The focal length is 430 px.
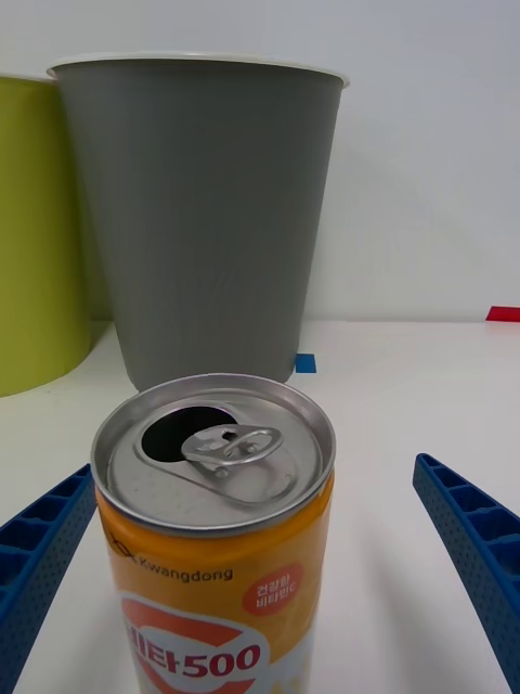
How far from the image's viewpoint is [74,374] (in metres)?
0.381

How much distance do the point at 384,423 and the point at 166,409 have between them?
249 millimetres

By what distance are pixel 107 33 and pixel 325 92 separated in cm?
24.9

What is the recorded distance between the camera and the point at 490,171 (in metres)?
0.422

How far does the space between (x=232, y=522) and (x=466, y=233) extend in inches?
18.44

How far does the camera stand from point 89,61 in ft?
0.733

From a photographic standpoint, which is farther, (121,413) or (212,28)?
(212,28)

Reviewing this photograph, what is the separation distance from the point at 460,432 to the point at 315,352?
0.157m

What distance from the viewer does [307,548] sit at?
8.2cm

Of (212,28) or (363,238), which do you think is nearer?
(212,28)

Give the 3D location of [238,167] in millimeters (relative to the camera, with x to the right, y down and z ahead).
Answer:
(-10, -108, 251)

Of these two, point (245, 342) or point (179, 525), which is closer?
point (179, 525)

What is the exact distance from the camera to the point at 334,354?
42.3 cm

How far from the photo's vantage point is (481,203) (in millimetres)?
436

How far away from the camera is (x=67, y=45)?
0.382 m

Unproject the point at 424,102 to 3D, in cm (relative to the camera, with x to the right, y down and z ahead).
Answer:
(15.9, -23.3, 39.6)

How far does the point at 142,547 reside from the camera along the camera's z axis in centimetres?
7.5

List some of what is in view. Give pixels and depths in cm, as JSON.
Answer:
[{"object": "light green bin", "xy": [33, 227], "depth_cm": 31.2}, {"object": "orange-and-white can", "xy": [218, 542], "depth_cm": 7.3}, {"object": "gray bin", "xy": [206, 218], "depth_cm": 26.4}]
